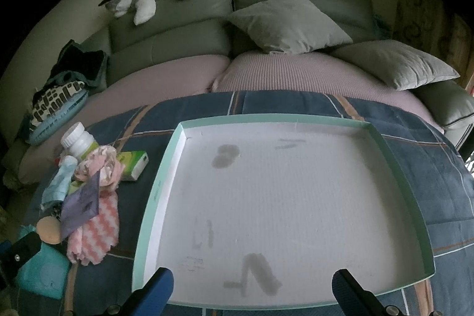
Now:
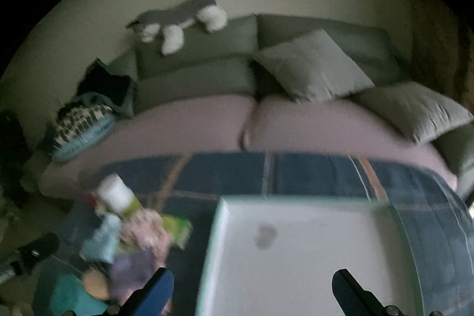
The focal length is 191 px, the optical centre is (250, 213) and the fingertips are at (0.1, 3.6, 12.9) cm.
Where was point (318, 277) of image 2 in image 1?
[291, 197]
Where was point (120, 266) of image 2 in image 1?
[70, 201]
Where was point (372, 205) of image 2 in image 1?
[349, 125]
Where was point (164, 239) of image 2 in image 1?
[115, 168]
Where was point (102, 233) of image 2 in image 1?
[58, 175]
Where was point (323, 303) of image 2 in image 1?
[299, 226]
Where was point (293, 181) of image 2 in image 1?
[260, 109]
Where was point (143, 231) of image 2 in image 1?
[96, 164]
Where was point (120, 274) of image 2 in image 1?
[68, 209]
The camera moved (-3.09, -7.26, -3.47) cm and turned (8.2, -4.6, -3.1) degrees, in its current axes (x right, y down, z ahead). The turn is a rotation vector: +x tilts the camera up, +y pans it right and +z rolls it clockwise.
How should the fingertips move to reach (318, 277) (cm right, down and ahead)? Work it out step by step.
In image 1: (291, 197)
Lens distortion: too large to triangulate
Depth by eye ≈ 22.8 cm
Right of the camera ≈ 8.8 cm
Down from the camera ≈ 8.4 cm
From the fingertips = (right, down, depth) - fingertips = (8.8, 8.4, 22.8) - (0.1, 3.6, 12.9) = (8.7, 4.8, 9.9) cm
Between the fingers? no
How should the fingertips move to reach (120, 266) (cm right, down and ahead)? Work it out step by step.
In image 1: (70, 201)
Lens distortion: too large to triangulate
Depth by eye ≈ 20.6 cm
Right of the camera ≈ -17.5 cm
Down from the camera ≈ 7.2 cm
From the fingertips = (right, down, depth) - fingertips = (-17.5, 7.2, 20.6) - (0.1, 3.6, 12.9) = (-17.6, 3.6, 7.7) cm
Between the fingers? no
